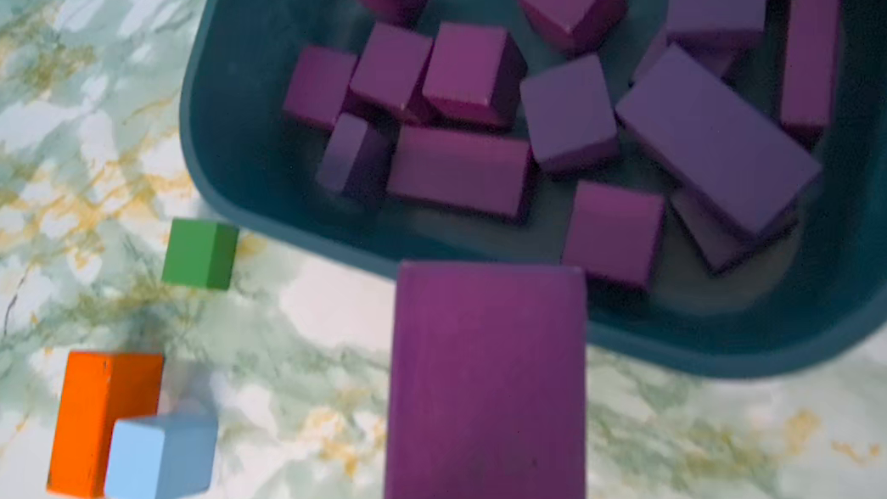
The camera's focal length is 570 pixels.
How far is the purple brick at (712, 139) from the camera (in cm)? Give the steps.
Physical size: about 5.8 cm
Edges: (642, 78), (790, 206)
Apparent size = sqrt((790 - 642)^2 + (206 - 78)^2) = 196 px
Distance = focal length * physical size / apparent size = 570 * 5.8 / 196 = 16.9 cm
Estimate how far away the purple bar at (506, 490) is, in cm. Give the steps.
Physical size: about 2.9 cm
Edges: (384, 484), (585, 494)
Apparent size = sqrt((585 - 384)^2 + (494 - 484)^2) = 201 px
Distance = focal length * physical size / apparent size = 570 * 2.9 / 201 = 8.2 cm
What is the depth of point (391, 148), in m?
0.239
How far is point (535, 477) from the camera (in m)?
0.082
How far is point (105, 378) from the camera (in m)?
0.254
